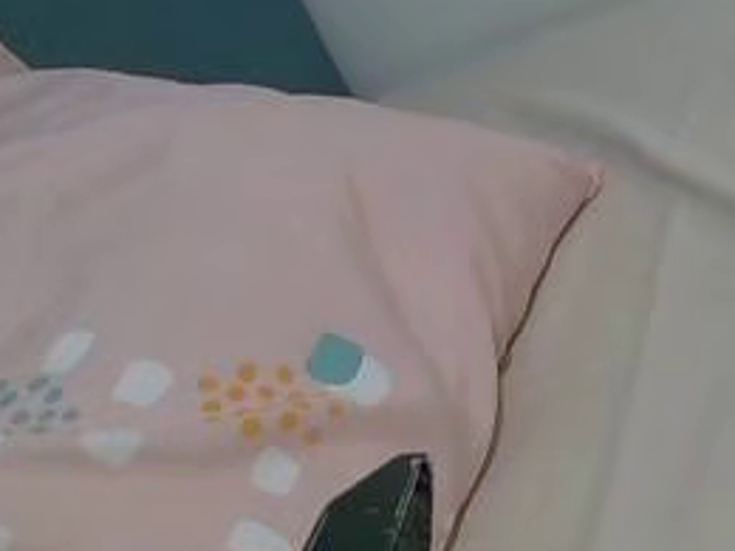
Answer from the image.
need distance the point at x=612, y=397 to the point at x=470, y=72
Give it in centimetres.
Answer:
51.7 cm
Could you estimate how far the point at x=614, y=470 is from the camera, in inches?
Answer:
17.3 in
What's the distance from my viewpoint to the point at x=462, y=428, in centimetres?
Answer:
47.8 cm
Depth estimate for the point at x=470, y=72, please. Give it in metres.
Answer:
0.951 m
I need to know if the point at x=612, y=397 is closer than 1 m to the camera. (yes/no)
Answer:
Yes
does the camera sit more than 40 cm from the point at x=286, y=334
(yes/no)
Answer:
Yes
